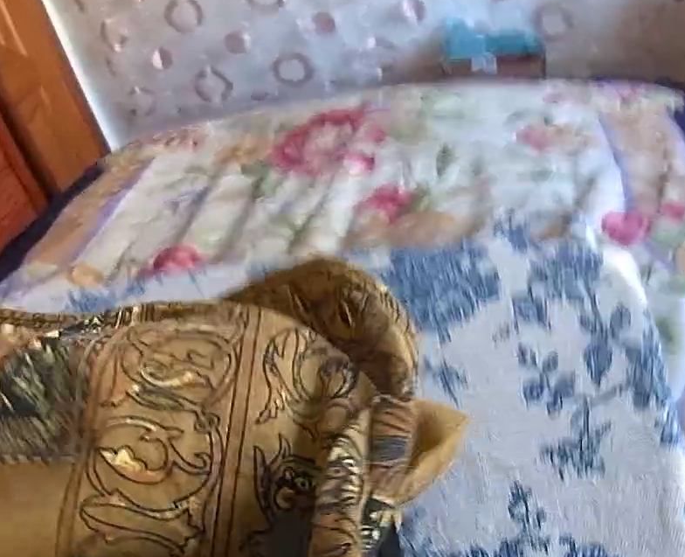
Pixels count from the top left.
Q1. Say which is nearer to the lens: the spot at pixel 91,546 or the spot at pixel 62,258.
(1) the spot at pixel 62,258
(2) the spot at pixel 91,546
A1. 2

Q2. Is the spot at pixel 679,503 more remote from the camera than the spot at pixel 266,62?
(1) No
(2) Yes
A2. 1

Q3. Which is nearer to us in this shot, the spot at pixel 278,372 or the spot at pixel 152,113?
(1) the spot at pixel 152,113
(2) the spot at pixel 278,372
A3. 2

